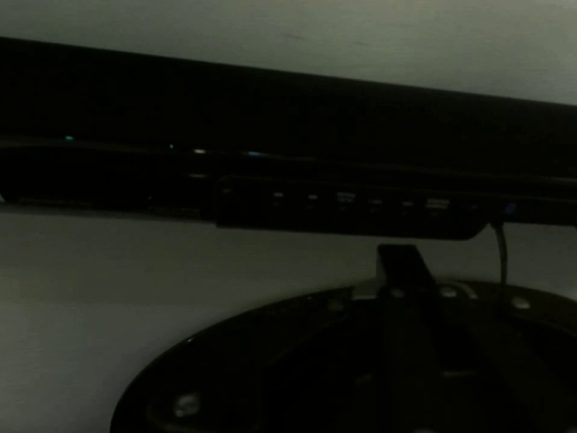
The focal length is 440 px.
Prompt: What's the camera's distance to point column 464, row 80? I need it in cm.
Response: around 24.5 cm

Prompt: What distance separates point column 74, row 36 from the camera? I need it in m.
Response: around 0.222 m

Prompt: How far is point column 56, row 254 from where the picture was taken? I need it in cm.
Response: around 25.6 cm

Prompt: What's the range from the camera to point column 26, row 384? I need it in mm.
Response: around 283 mm

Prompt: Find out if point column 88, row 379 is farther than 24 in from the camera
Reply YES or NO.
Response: NO

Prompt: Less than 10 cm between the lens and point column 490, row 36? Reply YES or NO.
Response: NO

